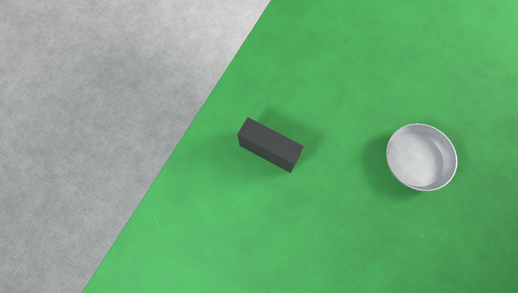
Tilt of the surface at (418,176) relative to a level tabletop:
0°
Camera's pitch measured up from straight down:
17°
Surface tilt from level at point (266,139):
0°
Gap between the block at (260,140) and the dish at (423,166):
15 centimeters
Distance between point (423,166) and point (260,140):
30 centimeters
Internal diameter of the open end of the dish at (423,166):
12 centimeters
